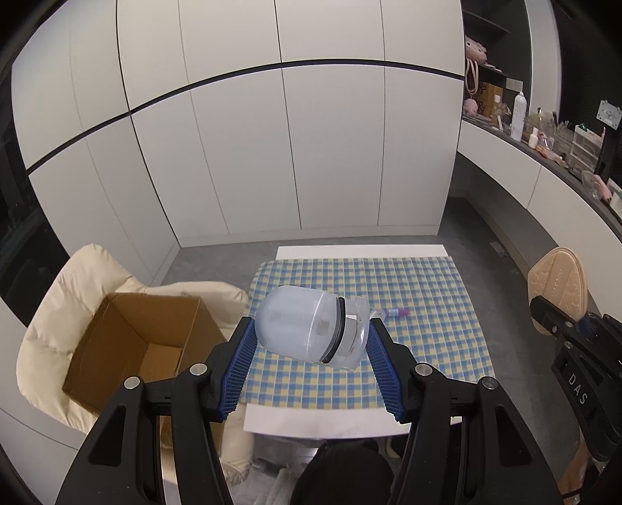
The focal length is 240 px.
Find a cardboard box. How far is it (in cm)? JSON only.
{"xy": [136, 342], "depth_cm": 51.2}
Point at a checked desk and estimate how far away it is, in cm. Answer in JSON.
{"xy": [428, 280], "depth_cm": 61.8}
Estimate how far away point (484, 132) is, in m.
0.753
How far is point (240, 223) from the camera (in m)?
1.445
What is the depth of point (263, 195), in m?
1.307
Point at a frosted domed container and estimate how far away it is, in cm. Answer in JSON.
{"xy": [307, 328], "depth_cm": 10.9}
